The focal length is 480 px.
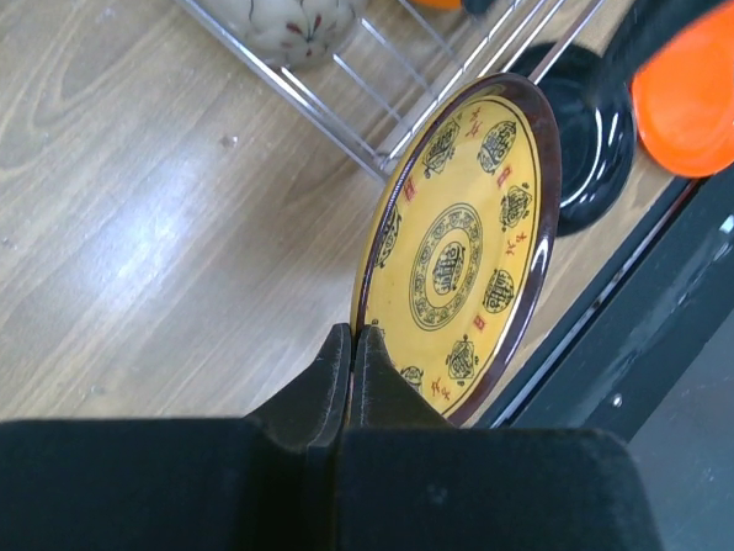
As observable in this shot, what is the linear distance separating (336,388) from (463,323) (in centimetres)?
14.4

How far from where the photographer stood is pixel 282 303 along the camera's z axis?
360 millimetres

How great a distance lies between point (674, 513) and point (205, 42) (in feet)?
2.066

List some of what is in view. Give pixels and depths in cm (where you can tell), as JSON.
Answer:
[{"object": "yellow patterned plate", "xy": [468, 253], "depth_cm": 21.5}, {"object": "silver wire dish rack", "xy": [388, 110]}]

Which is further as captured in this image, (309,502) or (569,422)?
(569,422)

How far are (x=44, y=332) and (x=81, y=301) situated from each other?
0.031m

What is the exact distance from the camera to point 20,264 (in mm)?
312

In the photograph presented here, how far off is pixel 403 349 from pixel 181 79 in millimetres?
243

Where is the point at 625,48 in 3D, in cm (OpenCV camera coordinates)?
(6.5, -5.7, 11.9)

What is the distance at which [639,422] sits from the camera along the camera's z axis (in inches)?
18.55

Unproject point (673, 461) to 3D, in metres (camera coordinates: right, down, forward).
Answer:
(0.322, 0.195, 0.493)

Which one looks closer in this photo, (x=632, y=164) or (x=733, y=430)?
(x=632, y=164)

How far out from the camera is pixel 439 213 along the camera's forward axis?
0.614 feet

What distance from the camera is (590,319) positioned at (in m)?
0.440

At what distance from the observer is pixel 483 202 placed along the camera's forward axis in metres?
0.211

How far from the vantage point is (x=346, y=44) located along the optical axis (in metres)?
0.340

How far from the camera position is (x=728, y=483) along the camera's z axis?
52.2cm

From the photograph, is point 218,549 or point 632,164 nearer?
point 218,549
